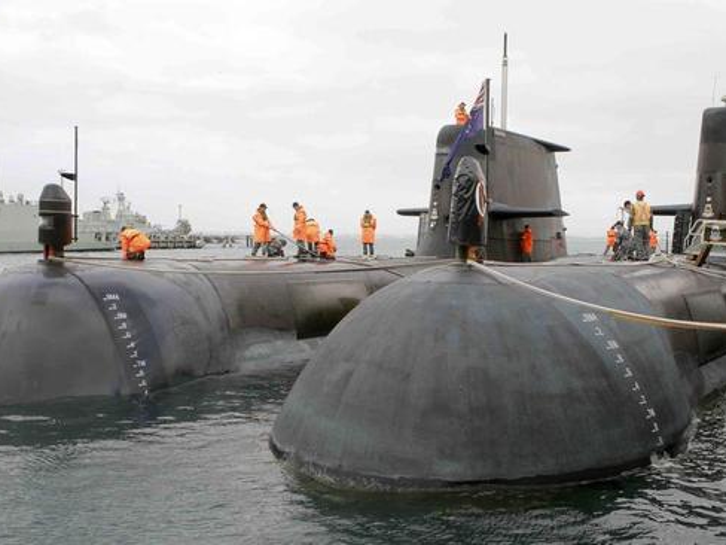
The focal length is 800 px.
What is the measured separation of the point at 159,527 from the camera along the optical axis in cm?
664

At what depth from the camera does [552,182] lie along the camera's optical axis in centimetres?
1876

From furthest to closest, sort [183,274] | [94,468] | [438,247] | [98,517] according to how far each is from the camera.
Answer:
1. [438,247]
2. [183,274]
3. [94,468]
4. [98,517]

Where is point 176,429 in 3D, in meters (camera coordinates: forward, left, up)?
(9.80, 2.31, -1.94)

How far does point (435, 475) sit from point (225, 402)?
16.5ft

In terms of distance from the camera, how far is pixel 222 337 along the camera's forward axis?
43.2ft

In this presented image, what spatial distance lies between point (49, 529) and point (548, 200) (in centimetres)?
1424

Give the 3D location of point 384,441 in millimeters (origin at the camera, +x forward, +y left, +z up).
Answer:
(7192, -194, -1525)

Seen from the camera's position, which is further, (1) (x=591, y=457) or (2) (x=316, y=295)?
(2) (x=316, y=295)

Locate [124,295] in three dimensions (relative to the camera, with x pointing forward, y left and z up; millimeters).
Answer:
(11678, 3523, -340)

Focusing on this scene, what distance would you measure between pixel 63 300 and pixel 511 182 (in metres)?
9.77

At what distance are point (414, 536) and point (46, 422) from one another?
17.9 ft

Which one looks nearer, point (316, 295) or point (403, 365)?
point (403, 365)

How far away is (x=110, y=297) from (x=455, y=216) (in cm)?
552

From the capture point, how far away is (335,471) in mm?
7352

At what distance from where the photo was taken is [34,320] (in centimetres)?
1082

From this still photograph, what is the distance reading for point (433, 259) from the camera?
59.7ft

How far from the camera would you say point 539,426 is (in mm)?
7270

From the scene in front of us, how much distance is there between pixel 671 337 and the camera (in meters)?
11.2

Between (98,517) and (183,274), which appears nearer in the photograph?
(98,517)

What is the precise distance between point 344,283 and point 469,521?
10056 mm

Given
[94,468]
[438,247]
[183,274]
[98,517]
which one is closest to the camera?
[98,517]

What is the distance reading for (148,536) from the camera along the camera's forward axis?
6457mm
